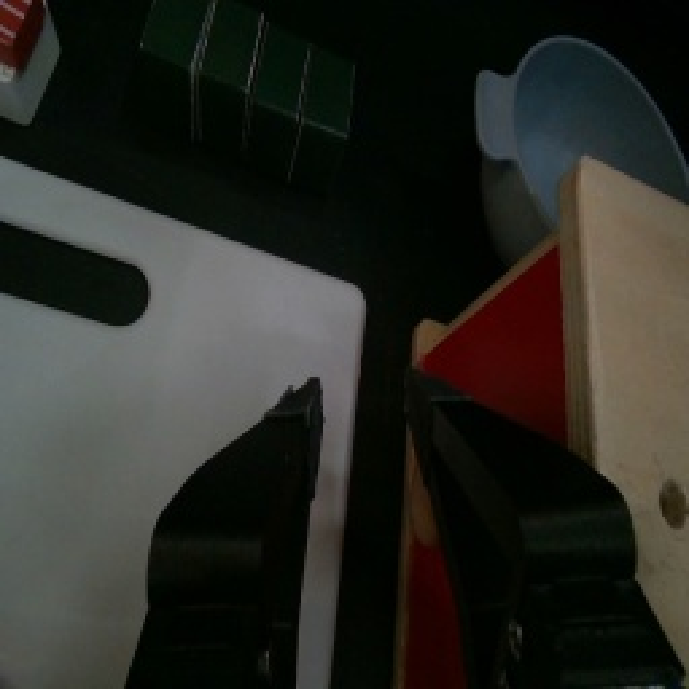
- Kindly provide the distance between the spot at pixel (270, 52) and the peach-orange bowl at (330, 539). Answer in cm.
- I don't see a peach-orange bowl.
- Estimate depth: the spot at pixel (238, 448). Answer in cm.
- ~9.6 cm
- How far does the camera sit from the spot at pixel (216, 195), in cm?
- ~20.4 cm
- Can you tell me which is farther away, the spot at pixel (518, 39) or the blue-grey bowl?
- The spot at pixel (518, 39)
